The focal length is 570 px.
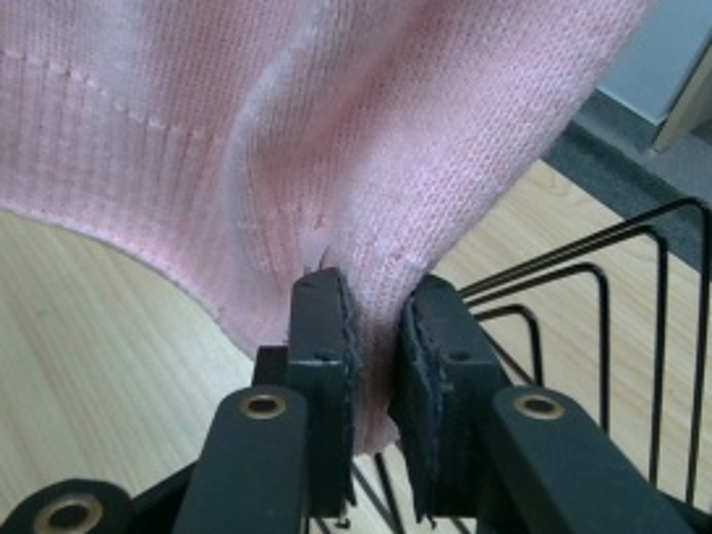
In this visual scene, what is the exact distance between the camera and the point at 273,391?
7.3 centimetres

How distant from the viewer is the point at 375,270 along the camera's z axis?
0.105m

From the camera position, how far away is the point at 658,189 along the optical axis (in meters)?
1.338

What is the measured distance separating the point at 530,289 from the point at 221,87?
1.068 feet

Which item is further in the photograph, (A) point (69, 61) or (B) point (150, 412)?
(B) point (150, 412)

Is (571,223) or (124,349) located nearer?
(124,349)

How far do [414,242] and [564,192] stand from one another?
1.337ft

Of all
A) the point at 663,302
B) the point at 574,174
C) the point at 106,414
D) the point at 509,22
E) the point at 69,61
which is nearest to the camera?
the point at 509,22

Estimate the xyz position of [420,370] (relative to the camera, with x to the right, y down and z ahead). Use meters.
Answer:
(0.010, 0.016, 0.088)

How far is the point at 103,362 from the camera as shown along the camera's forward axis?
1.162 feet

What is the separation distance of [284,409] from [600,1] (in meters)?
0.073

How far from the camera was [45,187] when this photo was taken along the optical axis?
15.1 centimetres

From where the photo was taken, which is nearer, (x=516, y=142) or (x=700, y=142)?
(x=516, y=142)

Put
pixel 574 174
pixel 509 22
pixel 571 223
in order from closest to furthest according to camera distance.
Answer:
pixel 509 22, pixel 571 223, pixel 574 174

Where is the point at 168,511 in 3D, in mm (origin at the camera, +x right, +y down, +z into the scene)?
(-22, 29, 64)

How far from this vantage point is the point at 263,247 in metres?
0.137

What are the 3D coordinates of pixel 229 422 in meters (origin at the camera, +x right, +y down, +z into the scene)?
(-0.015, 0.019, 0.067)

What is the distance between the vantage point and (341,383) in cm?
7.9

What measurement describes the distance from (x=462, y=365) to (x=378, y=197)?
0.038 meters

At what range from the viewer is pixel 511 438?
6.8 cm

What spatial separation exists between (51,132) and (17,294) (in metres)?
0.296

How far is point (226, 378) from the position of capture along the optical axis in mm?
352
